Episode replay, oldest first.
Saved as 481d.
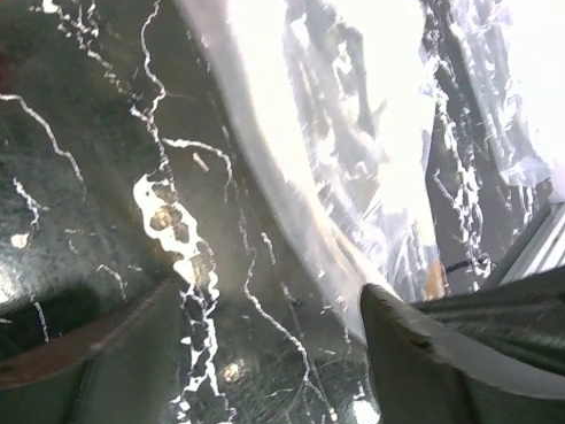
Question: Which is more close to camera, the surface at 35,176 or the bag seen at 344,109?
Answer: the surface at 35,176

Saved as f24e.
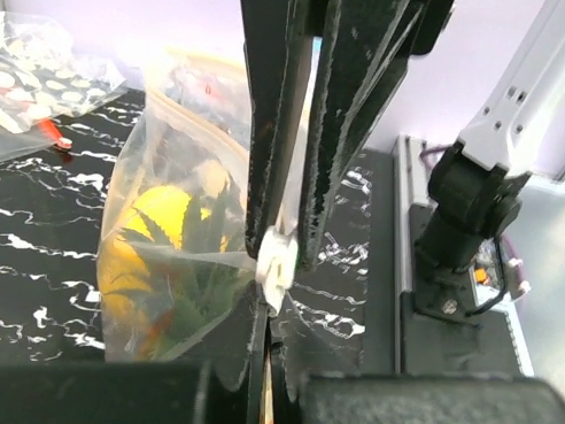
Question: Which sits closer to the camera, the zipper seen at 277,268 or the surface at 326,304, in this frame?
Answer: the zipper seen at 277,268

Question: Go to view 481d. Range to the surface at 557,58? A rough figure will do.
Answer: approximately 53 cm

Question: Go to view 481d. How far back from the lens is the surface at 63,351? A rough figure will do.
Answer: approximately 8 cm

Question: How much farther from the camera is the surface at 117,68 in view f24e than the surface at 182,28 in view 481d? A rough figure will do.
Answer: 52 cm

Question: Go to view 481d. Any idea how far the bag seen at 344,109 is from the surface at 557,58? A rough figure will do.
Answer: approximately 36 cm

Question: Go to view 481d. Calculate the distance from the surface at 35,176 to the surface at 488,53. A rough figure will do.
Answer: approximately 49 cm

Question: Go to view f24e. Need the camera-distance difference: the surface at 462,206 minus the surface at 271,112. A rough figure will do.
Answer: approximately 35 cm

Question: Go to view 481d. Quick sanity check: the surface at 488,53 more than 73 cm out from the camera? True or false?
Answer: false

